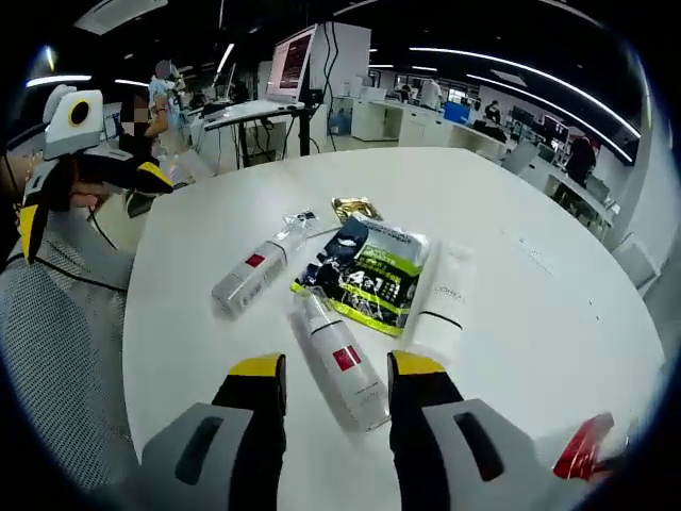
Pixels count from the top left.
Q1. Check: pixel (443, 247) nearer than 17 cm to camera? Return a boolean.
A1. False

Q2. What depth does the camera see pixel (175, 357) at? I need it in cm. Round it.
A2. Approx. 15 cm.

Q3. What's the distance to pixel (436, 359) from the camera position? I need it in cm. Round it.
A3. Approx. 15 cm.

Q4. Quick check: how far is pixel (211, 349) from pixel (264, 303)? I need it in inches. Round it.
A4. Approx. 3 in.

